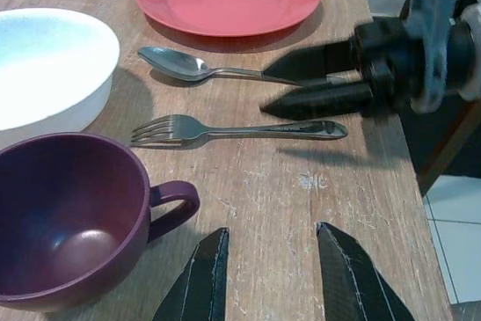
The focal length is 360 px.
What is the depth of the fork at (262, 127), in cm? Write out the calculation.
True size ≈ 17.3 cm
Edges: (132, 131), (343, 126)
Size in pixels = √((343 − 132)² + (131 − 126)²) = 211 px
Distance from the camera = focal length × true size ÷ size in pixels = 360 × 17.3 ÷ 211 = 29.5 cm
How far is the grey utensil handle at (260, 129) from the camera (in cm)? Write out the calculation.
True size ≈ 11.3 cm
Edges: (208, 129), (346, 129)
Size in pixels = 346 − 208 = 138 px
Distance from the camera = focal length × true size ÷ size in pixels = 360 × 11.3 ÷ 138 = 29.5 cm
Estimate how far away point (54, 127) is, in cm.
24.5
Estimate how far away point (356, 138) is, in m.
0.290
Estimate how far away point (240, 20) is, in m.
0.389
